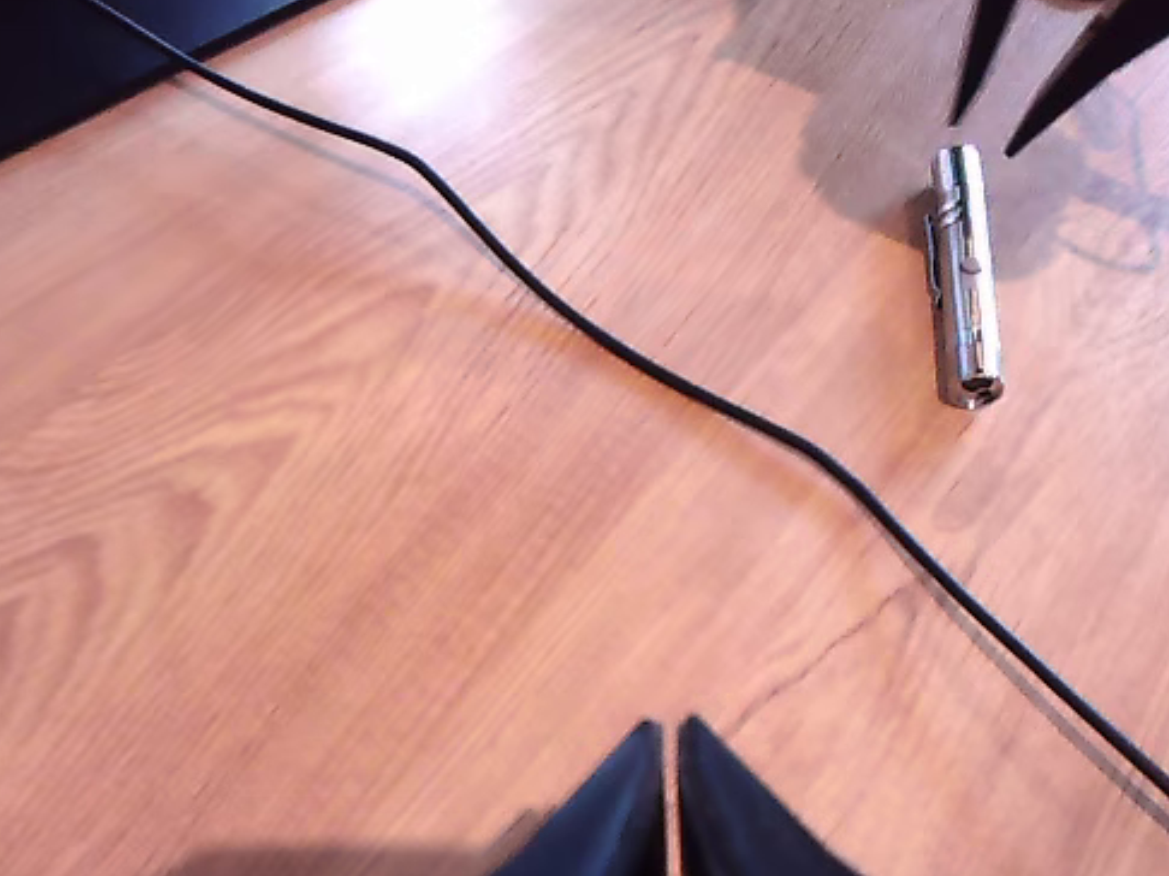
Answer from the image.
The pointer at (958, 306) appears at a camera distance of 35.7 cm.
The width across the pointer at (958, 306) works out to 2.2 cm.
